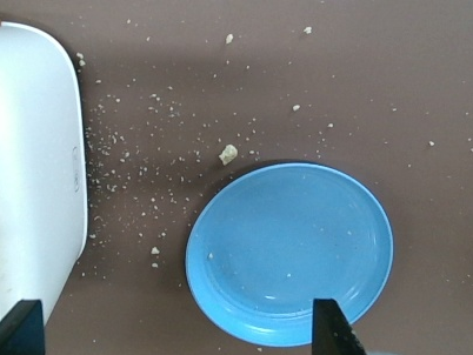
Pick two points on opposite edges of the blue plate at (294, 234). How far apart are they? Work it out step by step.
Physical span ≈ 19.7 cm
Edge pixels: (195, 296), (383, 209)
Span in the image = √((383 − 195)² + (296 − 209)²) = 207 px
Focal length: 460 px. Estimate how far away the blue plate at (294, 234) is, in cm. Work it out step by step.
Distance from the camera = focal length × physical span ÷ span in the image = 460 × 19.7 ÷ 207 = 43.8 cm
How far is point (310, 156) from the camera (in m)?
0.43
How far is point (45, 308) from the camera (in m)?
0.31
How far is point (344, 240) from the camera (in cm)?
44.8
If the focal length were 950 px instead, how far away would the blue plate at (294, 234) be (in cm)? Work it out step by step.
Distance from the camera = focal length × physical span ÷ span in the image = 950 × 19.7 ÷ 207 = 90.4 cm
